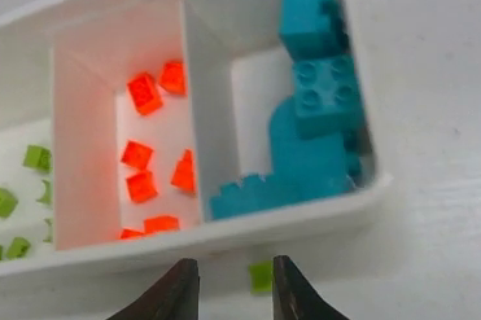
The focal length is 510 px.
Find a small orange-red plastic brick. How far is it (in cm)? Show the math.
Location: (144, 95)
Edge pixels: (137, 76), (152, 112)
Apparent span = √((152 − 137)² + (112 − 76)²) = 39 px
Real span ≈ 2.6 cm
Depth = focal length × real span / apparent span = 510 × 2.6 / 39 = 34.0 cm
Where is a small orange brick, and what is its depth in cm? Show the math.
Location: (170, 80)
Edge pixels: (169, 60), (173, 94)
Apparent span = √((173 − 169)² + (94 − 60)²) = 34 px
Real span ≈ 2.1 cm
Depth = focal length × real span / apparent span = 510 × 2.1 / 34 = 31.5 cm
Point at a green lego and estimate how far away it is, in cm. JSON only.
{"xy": [0, 204], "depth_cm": 35.8}
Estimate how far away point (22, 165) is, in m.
0.375
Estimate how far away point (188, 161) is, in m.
0.308
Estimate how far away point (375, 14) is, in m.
0.302
